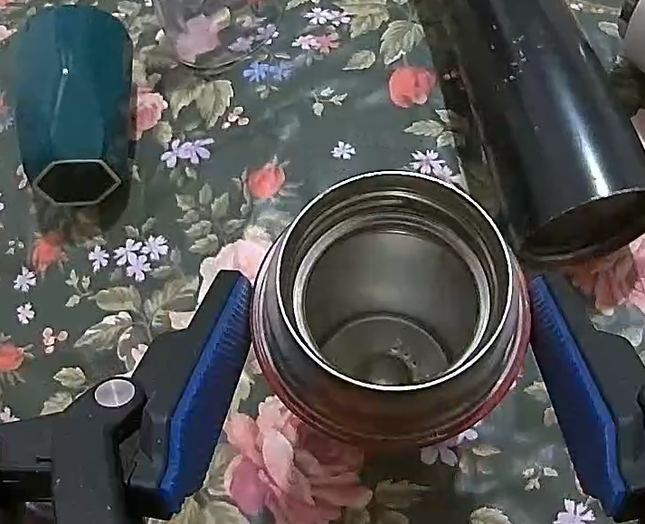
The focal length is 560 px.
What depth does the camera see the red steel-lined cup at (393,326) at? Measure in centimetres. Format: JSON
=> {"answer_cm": 12.0}
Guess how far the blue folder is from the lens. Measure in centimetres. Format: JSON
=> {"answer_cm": null}
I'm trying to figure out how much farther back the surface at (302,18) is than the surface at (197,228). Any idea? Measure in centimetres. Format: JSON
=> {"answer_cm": 4.5}
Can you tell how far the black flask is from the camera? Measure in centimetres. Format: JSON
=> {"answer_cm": 18.9}
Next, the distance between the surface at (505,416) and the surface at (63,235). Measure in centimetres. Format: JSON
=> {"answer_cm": 22.3}
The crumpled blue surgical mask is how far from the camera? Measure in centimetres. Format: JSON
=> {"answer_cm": null}
